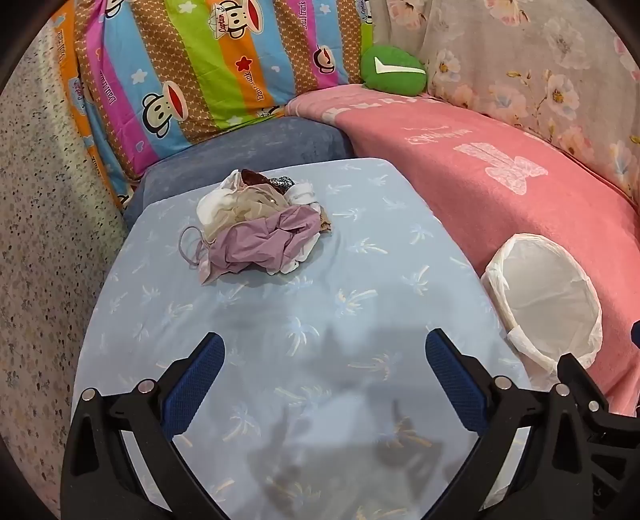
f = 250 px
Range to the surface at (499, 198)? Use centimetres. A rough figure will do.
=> Approx. 39 cm
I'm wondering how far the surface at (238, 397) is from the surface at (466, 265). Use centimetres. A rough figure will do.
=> Approx. 35 cm
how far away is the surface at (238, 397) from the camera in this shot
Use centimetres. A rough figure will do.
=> Approx. 23 cm
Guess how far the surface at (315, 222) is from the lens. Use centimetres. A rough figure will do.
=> Approx. 32 cm
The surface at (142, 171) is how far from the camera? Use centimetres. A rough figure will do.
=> Approx. 75 cm
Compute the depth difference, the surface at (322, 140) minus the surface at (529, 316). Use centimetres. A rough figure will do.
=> Approx. 38 cm
